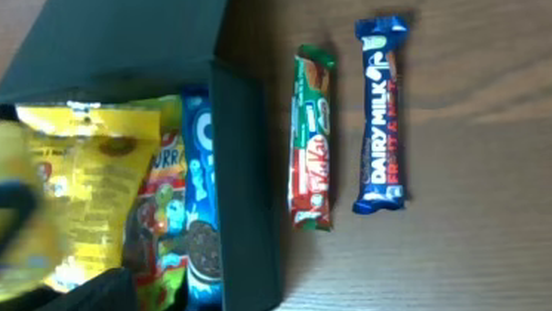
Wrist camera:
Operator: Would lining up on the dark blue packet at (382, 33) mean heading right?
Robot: Yes.
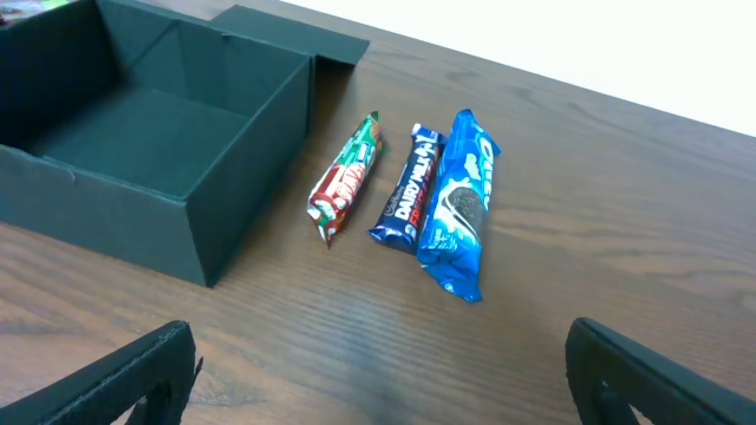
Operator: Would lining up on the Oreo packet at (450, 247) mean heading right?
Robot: Yes.
